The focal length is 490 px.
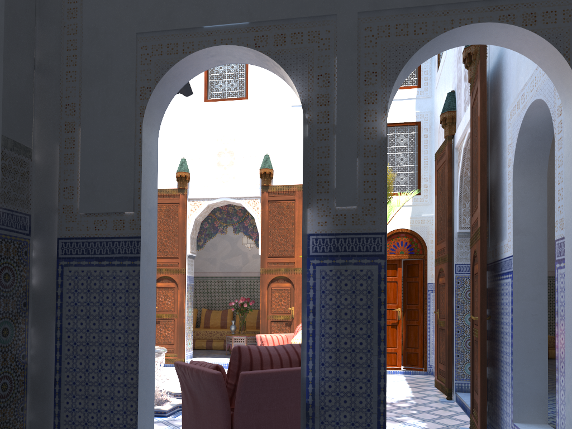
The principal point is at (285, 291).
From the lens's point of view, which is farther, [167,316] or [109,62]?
[167,316]

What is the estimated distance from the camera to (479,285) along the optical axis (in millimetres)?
3026

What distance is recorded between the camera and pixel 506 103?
9.50 ft

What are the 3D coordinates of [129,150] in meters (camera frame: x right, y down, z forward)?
(-0.68, -0.61, 2.12)

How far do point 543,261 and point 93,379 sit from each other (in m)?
2.40

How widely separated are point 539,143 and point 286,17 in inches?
61.3

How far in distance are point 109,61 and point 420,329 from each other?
5.18 meters

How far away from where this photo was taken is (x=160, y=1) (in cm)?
211

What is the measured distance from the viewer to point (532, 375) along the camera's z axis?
270 centimetres

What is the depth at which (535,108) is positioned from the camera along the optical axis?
248cm

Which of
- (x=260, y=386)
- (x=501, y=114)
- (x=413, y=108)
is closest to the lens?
(x=260, y=386)

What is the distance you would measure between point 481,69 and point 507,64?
0.18 meters

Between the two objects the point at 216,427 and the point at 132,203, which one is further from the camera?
the point at 216,427

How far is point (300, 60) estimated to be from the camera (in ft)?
6.57

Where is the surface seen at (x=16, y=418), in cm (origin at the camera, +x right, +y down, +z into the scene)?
(-117, 55, 212)

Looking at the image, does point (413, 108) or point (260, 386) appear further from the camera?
point (413, 108)

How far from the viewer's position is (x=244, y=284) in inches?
361

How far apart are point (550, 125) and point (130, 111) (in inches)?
83.6

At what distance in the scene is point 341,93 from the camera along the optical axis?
196 cm

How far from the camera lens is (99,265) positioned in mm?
2135

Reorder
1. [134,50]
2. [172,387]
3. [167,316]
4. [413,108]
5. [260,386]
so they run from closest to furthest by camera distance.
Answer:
[134,50]
[260,386]
[172,387]
[413,108]
[167,316]

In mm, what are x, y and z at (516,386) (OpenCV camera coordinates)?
(1282, 527, 2716)

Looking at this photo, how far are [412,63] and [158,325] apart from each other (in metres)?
5.71
